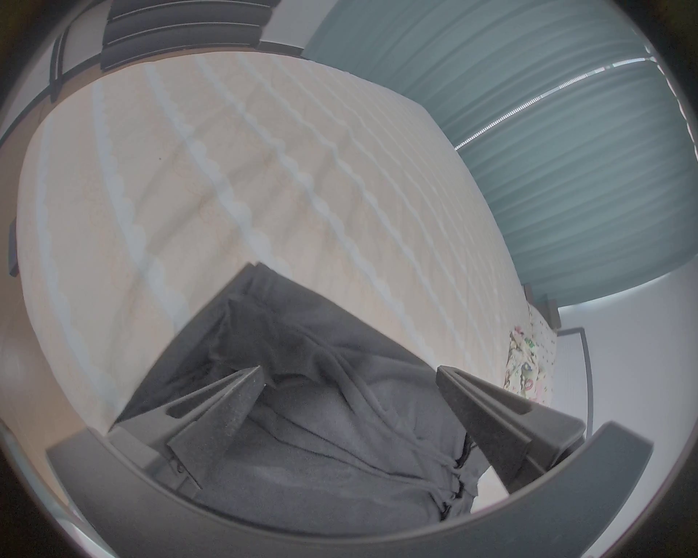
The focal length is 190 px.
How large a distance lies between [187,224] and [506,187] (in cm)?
169.1

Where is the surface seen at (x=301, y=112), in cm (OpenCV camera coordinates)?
(-6.7, -24.0, 21.5)

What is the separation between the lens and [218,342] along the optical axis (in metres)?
0.10

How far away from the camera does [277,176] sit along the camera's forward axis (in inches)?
6.50

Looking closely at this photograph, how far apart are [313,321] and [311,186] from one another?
137 millimetres

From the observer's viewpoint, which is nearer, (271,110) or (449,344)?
(271,110)

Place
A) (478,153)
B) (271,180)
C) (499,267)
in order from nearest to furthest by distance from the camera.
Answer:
1. (271,180)
2. (499,267)
3. (478,153)

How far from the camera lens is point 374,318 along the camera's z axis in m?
0.19

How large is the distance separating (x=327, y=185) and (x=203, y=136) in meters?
0.14

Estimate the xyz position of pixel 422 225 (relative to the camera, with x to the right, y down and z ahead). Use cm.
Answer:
(12.6, -9.1, 30.1)

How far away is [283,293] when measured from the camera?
5.40 inches

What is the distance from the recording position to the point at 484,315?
1.284 feet

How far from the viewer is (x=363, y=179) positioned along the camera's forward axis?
240 mm

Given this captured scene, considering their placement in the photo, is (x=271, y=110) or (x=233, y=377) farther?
(x=271, y=110)

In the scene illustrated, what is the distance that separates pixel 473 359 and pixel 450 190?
0.44m

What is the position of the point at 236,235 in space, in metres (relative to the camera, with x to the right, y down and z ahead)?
(-0.085, -0.033, 0.131)

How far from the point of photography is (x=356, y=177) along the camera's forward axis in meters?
0.23

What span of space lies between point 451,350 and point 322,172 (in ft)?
1.02

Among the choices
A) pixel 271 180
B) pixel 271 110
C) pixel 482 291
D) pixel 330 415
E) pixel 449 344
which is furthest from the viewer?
pixel 482 291

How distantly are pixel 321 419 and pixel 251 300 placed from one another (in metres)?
0.10

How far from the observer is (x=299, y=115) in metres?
0.21

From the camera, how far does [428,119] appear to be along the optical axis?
73.9 cm

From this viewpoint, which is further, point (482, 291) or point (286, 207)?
point (482, 291)
